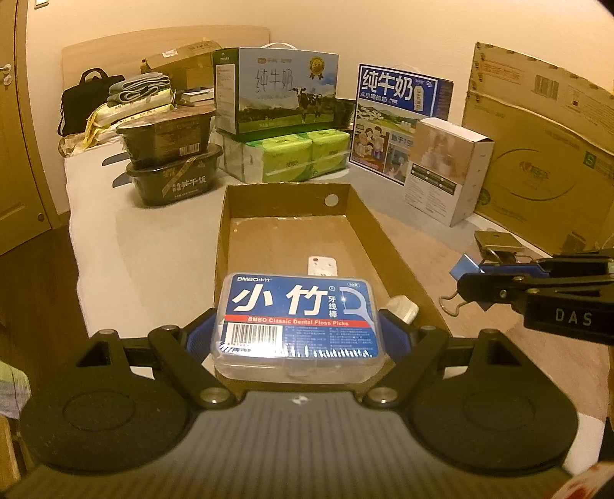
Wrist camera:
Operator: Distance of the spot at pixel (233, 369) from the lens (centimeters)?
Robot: 11.9 centimeters from the camera.
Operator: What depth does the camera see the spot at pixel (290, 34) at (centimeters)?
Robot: 150.6 centimeters, roughly.
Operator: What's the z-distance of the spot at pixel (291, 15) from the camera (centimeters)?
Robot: Somewhere near 141.9 centimeters.
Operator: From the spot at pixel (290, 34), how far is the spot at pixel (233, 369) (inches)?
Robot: Best guess: 78.0 inches.
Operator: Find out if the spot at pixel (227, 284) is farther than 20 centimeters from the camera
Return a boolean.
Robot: False
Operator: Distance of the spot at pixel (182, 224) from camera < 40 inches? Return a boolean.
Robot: True
